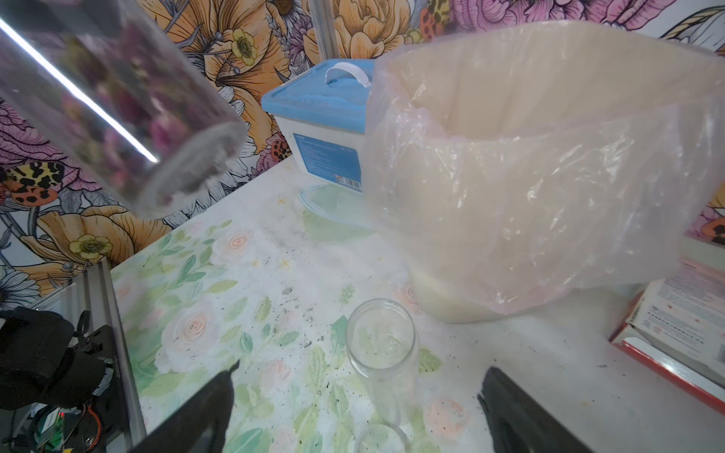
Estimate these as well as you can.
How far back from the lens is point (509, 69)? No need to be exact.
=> 293 mm
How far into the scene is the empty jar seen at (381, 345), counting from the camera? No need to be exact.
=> 178 mm
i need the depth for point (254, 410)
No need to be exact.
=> 323 mm
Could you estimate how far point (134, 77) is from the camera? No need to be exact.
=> 83 mm
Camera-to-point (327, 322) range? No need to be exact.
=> 383 mm
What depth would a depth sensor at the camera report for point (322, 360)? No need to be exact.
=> 348 mm
